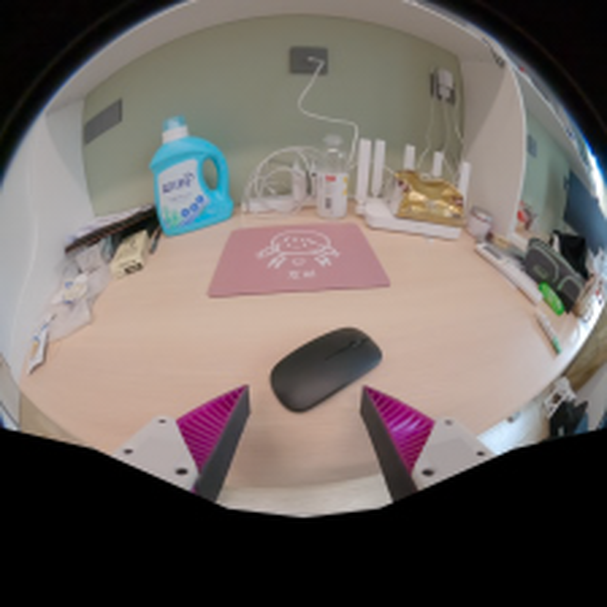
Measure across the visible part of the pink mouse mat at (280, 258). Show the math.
Physical size: about 25.8 cm
Edge pixels: (219, 262), (373, 253)
Size in the image = sqrt((373 - 219)^2 + (262 - 253)^2) = 154 px
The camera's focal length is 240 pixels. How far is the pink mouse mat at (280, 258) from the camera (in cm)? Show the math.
Depth = focal length * physical size / size in the image = 240 * 25.8 / 154 = 40.2 cm
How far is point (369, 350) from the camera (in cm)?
22.2
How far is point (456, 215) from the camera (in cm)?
39.2
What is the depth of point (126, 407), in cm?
18.1
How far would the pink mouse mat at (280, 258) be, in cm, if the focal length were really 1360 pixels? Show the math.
Depth = focal length * physical size / size in the image = 1360 * 25.8 / 154 = 227.8 cm
